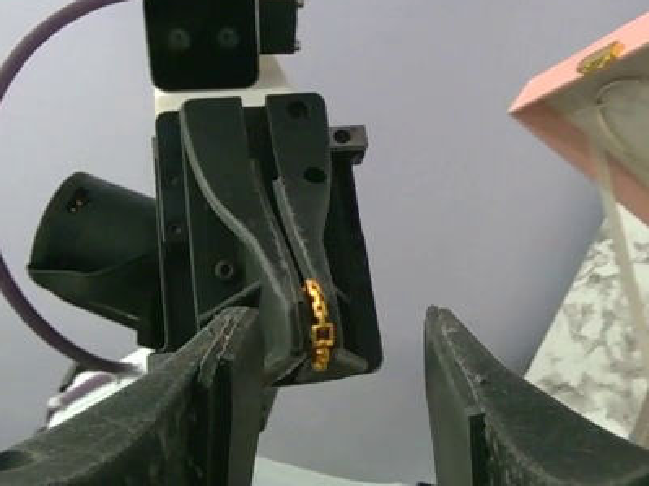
Input: Estimate depth: pixel column 392, row 241. (Unit: centimetres) Tell me briefly.
Output: The depth at pixel column 392, row 241 is 82.1 cm.
Input: What depth does the camera see pixel column 38, row 270 at in centimetres? Answer in a sentence.
Output: The distance from the camera to pixel column 38, row 270 is 31.5 cm.
Input: Is pixel column 204, row 46 nearer the camera than pixel column 231, row 291, or is it the reverse? Answer in a sentence.
Output: From the camera's viewpoint, the closer of pixel column 204, row 46 and pixel column 231, row 291 is pixel column 231, row 291.
Input: Depth of pixel column 544, row 135 minus depth of pixel column 597, row 91 in centimetres? Answer in a sentence.
Output: The distance from the camera to pixel column 544, row 135 minus the distance to pixel column 597, row 91 comes out to 5.8 cm.
Input: How much is the distance from pixel column 392, row 241 to pixel column 204, row 46 in centimetres? Answer in a sentence.
Output: Between pixel column 392, row 241 and pixel column 204, row 46, the distance is 56.8 cm.
Input: What's the z-distance of pixel column 366, row 395 from the camera in centimetres? Answer in a sentence.
Output: From the look of it, pixel column 366, row 395 is 84.8 cm from the camera.
